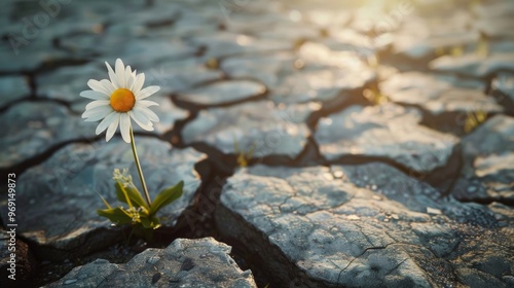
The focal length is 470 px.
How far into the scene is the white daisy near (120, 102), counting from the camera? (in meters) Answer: 0.285 meters
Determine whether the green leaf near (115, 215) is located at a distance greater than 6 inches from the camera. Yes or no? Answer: Yes
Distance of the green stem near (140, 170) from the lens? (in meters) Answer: 0.295 meters
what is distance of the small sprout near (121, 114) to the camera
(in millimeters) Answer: 288 millimeters
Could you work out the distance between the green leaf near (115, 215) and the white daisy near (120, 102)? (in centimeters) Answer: 7.6 centimeters
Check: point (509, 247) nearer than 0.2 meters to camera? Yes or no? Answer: No
